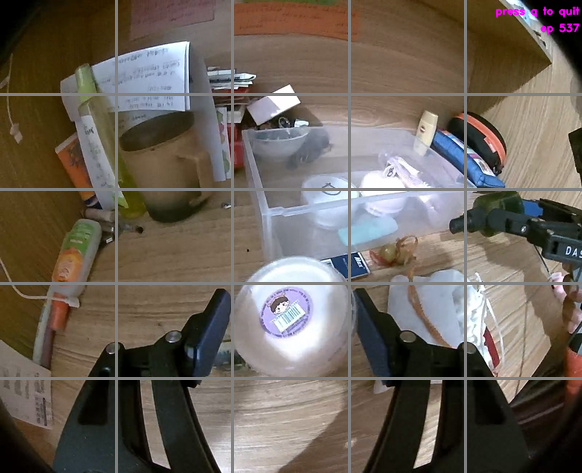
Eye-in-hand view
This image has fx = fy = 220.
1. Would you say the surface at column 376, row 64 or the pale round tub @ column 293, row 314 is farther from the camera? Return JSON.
{"answer": "surface at column 376, row 64"}
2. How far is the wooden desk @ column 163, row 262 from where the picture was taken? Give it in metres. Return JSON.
{"answer_m": 0.204}
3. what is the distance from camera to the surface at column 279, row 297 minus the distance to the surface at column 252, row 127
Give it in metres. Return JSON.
{"answer_m": -0.177}
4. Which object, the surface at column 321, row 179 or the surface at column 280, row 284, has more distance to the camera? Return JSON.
{"answer": "surface at column 321, row 179"}
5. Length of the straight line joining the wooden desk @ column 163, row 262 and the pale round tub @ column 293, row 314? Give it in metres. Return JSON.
{"answer_m": 0.167}
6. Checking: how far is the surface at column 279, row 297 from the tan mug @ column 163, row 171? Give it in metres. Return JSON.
{"answer_m": 0.172}
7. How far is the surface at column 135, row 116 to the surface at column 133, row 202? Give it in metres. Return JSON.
{"answer_m": 0.112}
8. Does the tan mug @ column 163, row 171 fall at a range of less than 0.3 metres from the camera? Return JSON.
{"answer": true}
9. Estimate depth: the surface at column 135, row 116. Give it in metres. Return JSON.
{"answer_m": 0.199}
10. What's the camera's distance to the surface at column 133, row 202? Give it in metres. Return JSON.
{"answer_m": 0.235}
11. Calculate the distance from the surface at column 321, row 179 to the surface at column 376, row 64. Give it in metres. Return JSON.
{"answer_m": 0.277}
